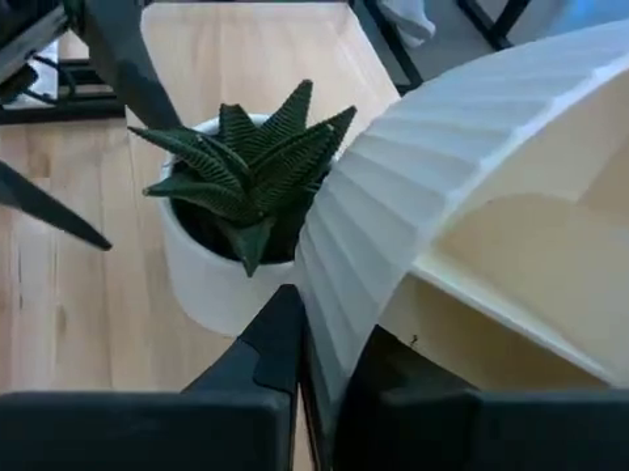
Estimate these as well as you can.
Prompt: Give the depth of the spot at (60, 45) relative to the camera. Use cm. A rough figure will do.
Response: The spot at (60, 45) sits about 46cm away.

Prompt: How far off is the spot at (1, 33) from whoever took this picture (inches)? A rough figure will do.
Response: Around 6in.

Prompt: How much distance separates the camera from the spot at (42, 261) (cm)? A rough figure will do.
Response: Estimated at 34cm.

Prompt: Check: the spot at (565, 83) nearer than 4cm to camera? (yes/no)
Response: No.

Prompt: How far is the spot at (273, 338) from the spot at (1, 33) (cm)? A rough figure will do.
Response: About 16cm.

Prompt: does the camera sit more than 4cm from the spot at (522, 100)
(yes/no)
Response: Yes.

